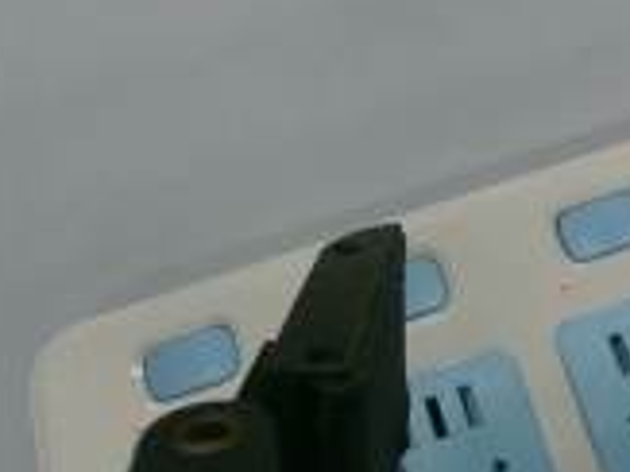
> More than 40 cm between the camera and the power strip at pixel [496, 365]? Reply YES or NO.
NO
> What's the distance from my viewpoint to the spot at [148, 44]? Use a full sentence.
From the viewpoint of this photo, the spot at [148, 44] is 23.5 cm away.
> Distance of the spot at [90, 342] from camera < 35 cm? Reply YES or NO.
YES
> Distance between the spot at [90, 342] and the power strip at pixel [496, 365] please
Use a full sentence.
The distance from the spot at [90, 342] to the power strip at pixel [496, 365] is 7.9 cm.
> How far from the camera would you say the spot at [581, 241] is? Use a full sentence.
As far as I can tell, the spot at [581, 241] is 15.5 cm from the camera.
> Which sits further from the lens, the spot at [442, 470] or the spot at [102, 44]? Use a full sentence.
Out of the spot at [102, 44] and the spot at [442, 470], the one further from the camera is the spot at [102, 44].
